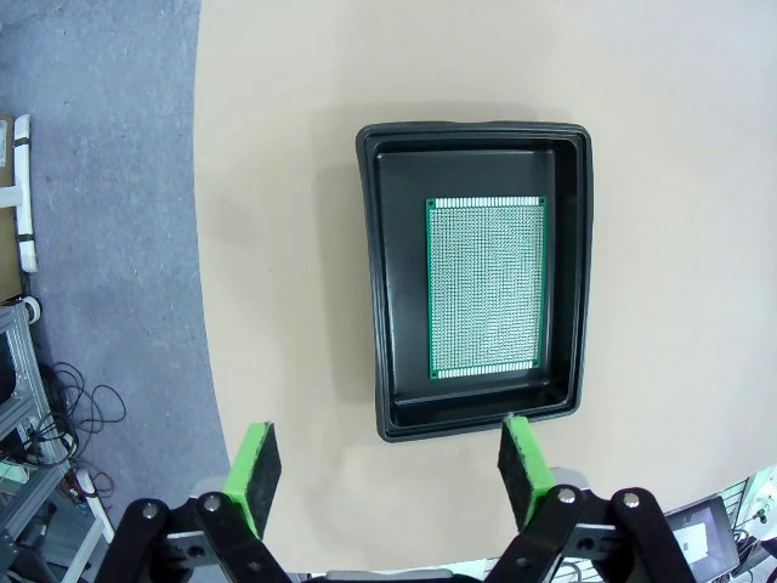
Question: how long the circuit board at [486, 290] is? A rough figure will do.
Answer: 12 cm

Question: Tell me how far into the scene the tray at [379, 305] sits, measured from the camera. A rough figure will do.
Answer: 25 cm

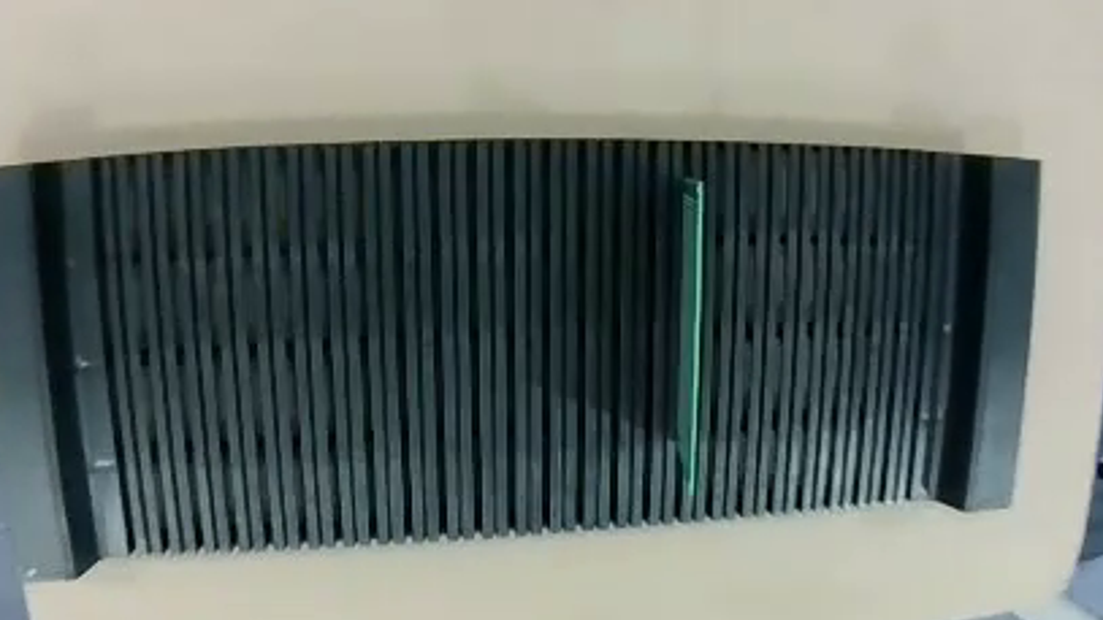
Question: Tell me how far into the scene the long black ribbed rack at [345, 353] sits, measured from the camera. A rough figure will do.
Answer: 41 cm

